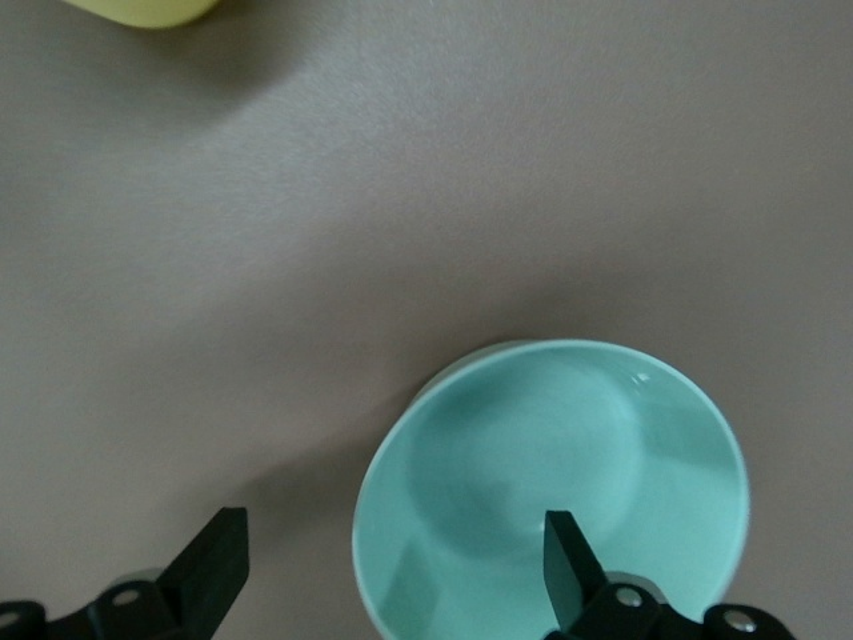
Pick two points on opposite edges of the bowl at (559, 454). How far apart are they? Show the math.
Actual size: about 12.7 cm
Edge pixels: (360, 490), (749, 490)
Size in the image = 749 - 360 = 389 px
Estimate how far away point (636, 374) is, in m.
0.18
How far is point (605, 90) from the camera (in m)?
0.17
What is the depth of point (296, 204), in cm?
16.8
